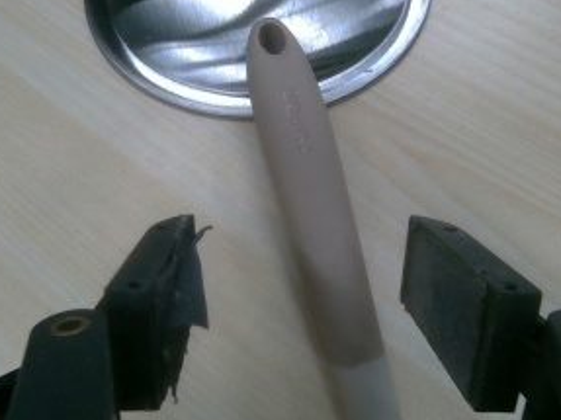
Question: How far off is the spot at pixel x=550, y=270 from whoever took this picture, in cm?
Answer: about 14.2 cm

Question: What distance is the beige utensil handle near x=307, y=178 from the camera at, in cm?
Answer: about 13.1 cm

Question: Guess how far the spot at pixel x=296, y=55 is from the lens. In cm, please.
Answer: about 14.5 cm

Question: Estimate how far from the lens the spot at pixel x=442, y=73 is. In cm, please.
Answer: about 16.9 cm

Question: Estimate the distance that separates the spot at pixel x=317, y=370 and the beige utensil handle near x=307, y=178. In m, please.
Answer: about 0.059 m

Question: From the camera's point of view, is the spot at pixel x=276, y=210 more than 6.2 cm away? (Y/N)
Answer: Y

